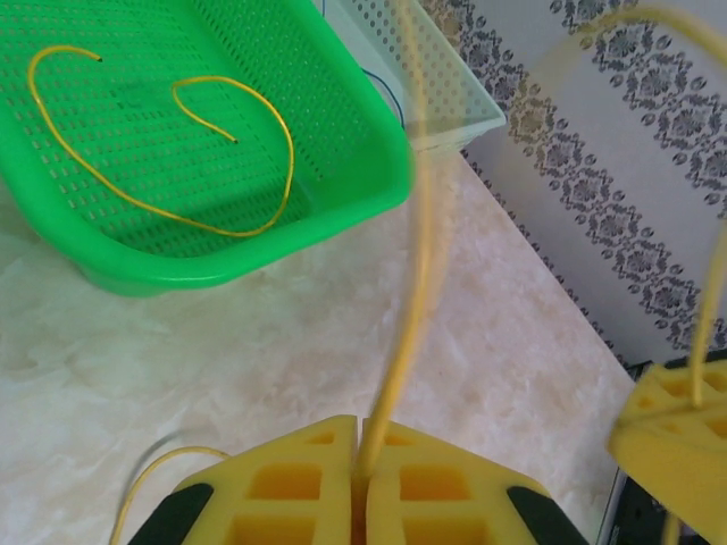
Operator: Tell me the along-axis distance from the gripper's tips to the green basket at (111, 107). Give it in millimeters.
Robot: Roughly 279 millimeters ahead of the tips.
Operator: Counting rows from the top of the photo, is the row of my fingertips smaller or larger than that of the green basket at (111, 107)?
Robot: The row number is larger for the fingertips.
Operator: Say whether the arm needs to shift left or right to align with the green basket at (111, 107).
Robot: Left, no doubt.
